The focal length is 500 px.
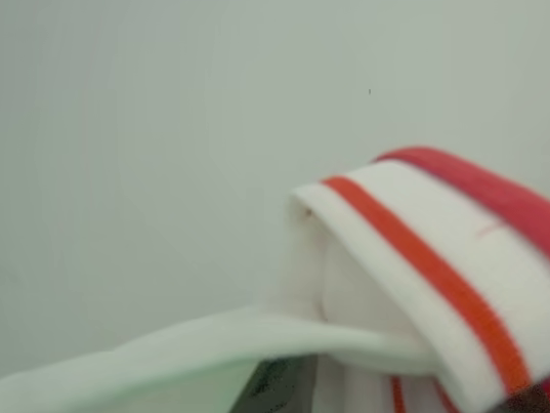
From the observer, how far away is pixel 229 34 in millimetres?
601

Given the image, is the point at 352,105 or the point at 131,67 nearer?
the point at 131,67

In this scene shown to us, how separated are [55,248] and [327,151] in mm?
340

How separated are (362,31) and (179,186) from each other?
0.30 metres

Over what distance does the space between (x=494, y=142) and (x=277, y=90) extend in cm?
37.7

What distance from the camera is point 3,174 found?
0.56 metres

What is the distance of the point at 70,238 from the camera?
0.60 m

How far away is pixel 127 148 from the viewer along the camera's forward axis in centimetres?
59.5

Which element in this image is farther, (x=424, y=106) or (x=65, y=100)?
(x=424, y=106)

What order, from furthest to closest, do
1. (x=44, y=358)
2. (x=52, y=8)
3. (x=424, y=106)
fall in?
(x=424, y=106)
(x=44, y=358)
(x=52, y=8)

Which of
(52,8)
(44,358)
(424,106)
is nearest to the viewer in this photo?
(52,8)

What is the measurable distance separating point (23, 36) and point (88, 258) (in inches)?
9.01

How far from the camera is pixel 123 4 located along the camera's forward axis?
0.56m

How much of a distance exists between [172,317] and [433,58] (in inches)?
19.52

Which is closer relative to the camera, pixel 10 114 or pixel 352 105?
pixel 10 114

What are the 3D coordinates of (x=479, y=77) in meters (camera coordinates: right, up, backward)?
(0.305, 0.196, -0.737)

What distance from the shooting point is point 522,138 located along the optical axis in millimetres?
801

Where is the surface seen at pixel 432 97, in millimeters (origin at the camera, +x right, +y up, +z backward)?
(226, 157, -718)

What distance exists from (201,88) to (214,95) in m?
0.02

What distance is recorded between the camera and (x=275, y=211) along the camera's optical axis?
678mm

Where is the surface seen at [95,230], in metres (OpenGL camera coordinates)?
(-0.195, -0.029, -0.605)

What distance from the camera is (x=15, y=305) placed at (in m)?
0.59

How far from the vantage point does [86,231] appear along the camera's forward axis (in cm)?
60.1
